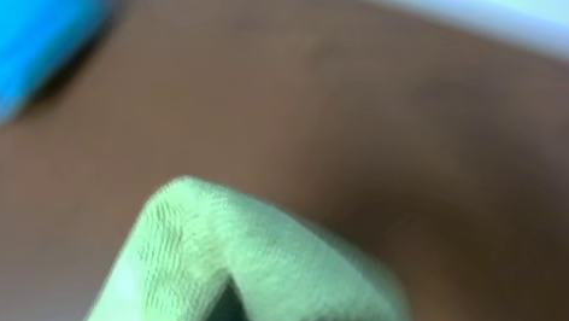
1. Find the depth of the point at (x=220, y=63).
37.6 cm
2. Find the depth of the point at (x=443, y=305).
29.5 cm
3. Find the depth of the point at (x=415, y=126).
35.8 cm
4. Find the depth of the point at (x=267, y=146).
34.1 cm
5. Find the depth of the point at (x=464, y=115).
36.7 cm
